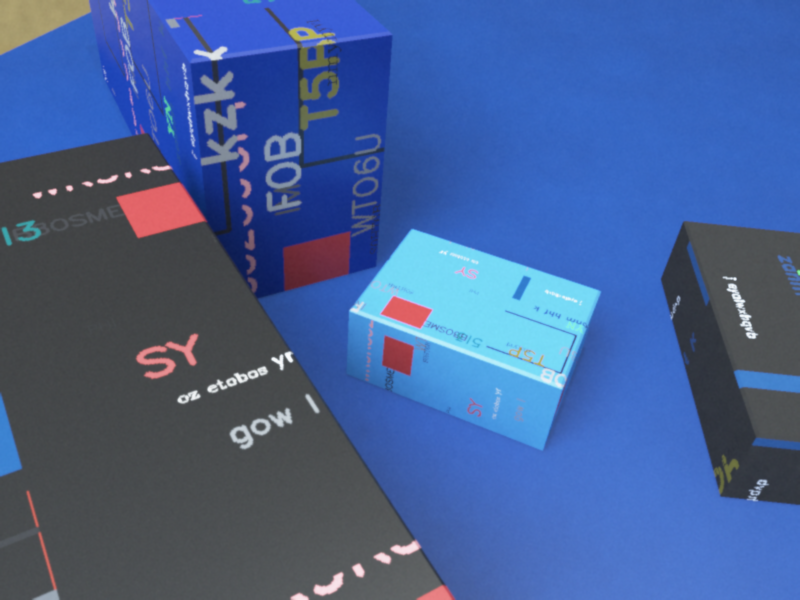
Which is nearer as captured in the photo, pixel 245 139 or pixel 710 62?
pixel 245 139

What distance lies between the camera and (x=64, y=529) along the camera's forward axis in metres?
0.134

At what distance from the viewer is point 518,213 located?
0.320 m

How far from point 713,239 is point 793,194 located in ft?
0.353

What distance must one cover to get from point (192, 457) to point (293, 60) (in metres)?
0.120

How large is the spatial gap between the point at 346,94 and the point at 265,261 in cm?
6.2

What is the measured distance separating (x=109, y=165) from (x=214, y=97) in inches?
1.38

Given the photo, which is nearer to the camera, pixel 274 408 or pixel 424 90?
pixel 274 408

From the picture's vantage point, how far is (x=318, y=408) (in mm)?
158

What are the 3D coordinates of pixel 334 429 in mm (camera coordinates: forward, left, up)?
(154, 13, -26)

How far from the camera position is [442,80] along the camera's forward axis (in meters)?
0.404

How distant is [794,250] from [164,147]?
0.723 ft

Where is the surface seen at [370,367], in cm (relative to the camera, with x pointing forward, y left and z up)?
(23.9, 0.9, -2.1)

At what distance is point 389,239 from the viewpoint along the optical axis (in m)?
0.300

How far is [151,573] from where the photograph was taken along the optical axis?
12.9 centimetres

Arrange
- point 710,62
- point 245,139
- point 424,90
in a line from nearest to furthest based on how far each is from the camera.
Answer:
point 245,139 → point 424,90 → point 710,62

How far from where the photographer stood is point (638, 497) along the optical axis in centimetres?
22.0

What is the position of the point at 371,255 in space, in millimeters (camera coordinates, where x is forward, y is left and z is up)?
(281, 10, 16)

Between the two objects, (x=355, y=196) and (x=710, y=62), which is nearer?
(x=355, y=196)

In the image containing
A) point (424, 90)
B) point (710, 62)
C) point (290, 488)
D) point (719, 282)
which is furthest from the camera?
point (710, 62)

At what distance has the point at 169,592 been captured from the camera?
12.7 centimetres

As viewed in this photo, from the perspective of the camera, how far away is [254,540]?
5.31 inches

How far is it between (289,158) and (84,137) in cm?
14.6
